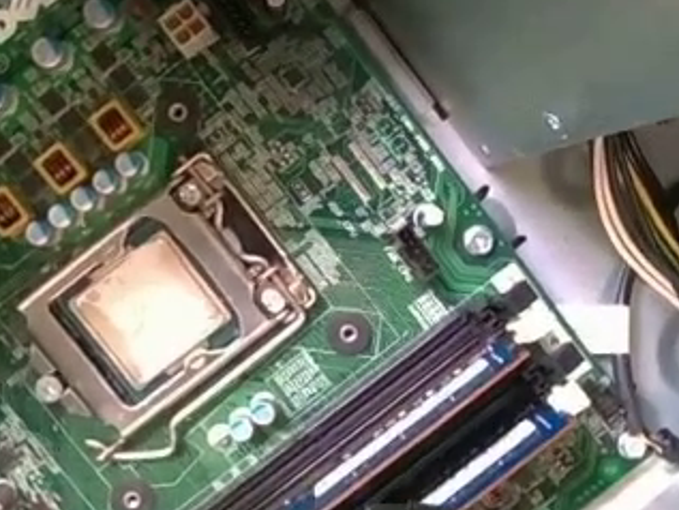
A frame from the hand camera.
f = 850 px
**Turn this picture through a half turn: is the motherboard at pixel (95, 266) then on the left or right of it?**
right

**Should the camera pan right to bring the processor socket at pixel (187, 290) to the centre of the shot?**
no

**Suppose a robot must pull the processor socket, not push it, so it lines up with the image centre. Which side of the processor socket should the gripper hold, right or left?**
right

